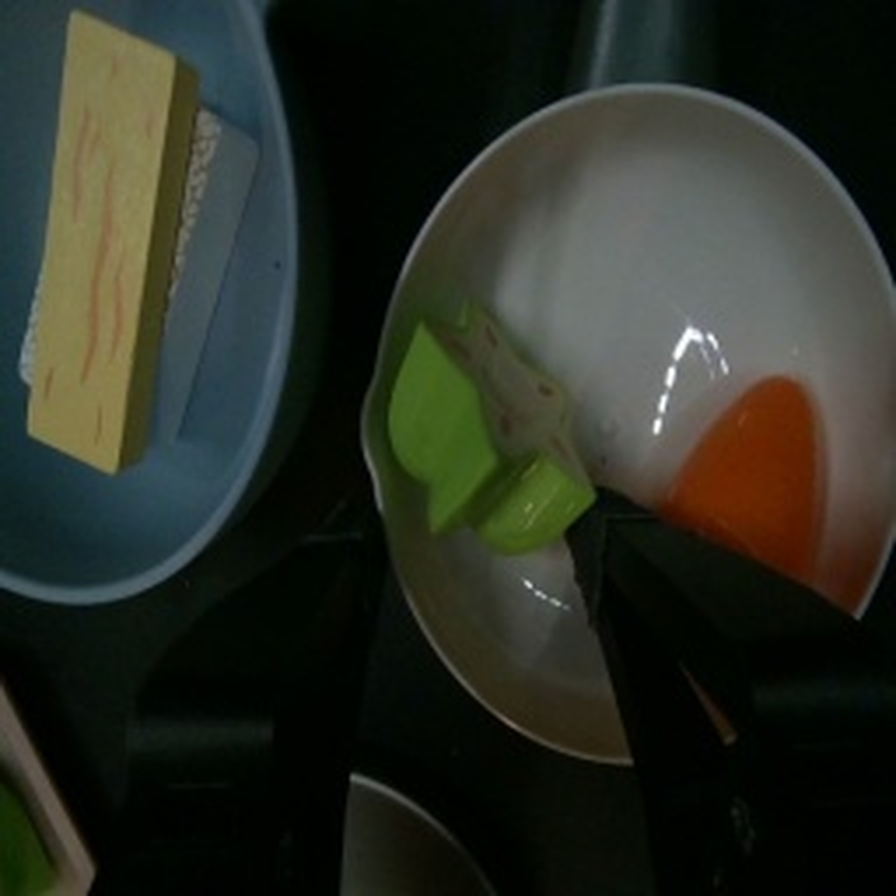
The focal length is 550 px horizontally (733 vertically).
Holding the camera still, in which sideways direction must the white dish at (659, 253) be moved to be centred in the image?
Answer:
left
The yellow block at (127, 103): which way does the white dish at (659, 253) have to move to get there, right or left?
Answer:
left
Is a finger opening of 2 in wide enough for the yellow block at (127, 103)?
Answer:
yes
Starting at the white dish at (659, 253) in the picture, would you move down or up to reach the yellow block at (127, 103)?
Answer:
up
